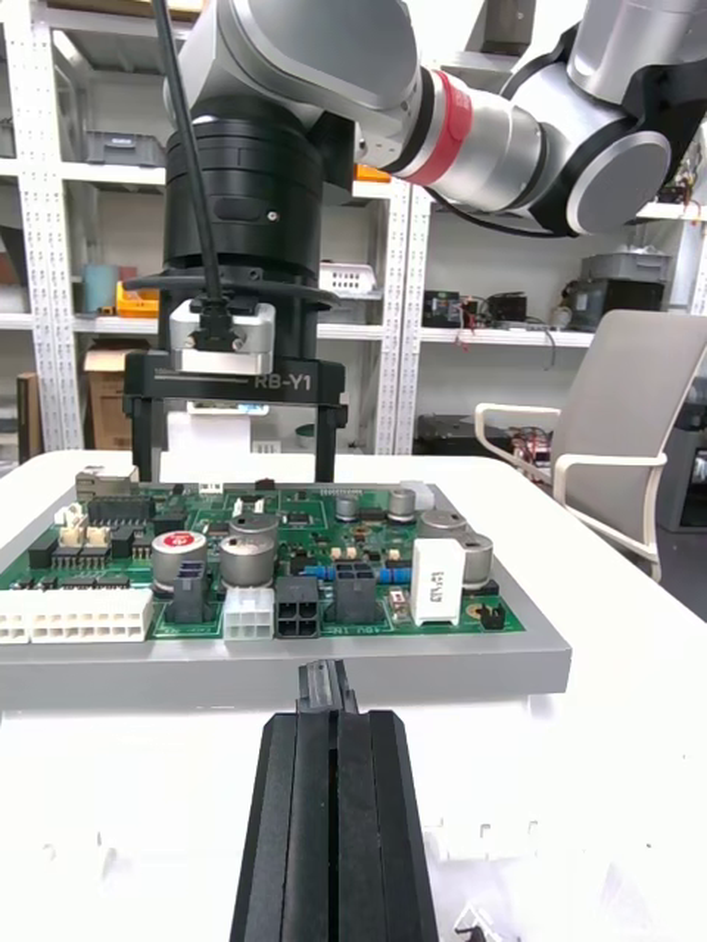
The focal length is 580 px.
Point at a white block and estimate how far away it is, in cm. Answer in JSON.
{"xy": [438, 574], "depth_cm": 18.7}
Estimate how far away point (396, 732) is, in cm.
10.4
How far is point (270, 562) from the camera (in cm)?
20.8
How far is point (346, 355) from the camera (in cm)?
284.3
